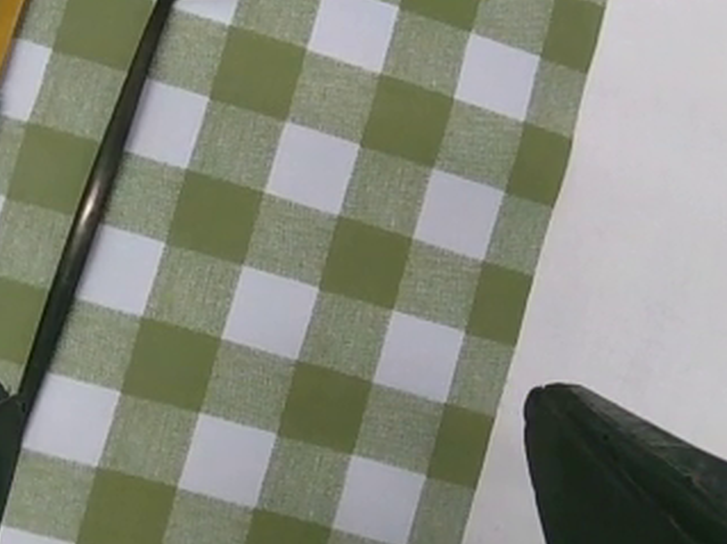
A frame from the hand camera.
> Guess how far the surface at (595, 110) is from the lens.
~30.8 cm
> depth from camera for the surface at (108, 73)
~27.1 cm
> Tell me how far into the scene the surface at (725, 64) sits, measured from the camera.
~32.0 cm
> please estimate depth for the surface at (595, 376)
~30.4 cm
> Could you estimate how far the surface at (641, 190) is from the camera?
~31.1 cm
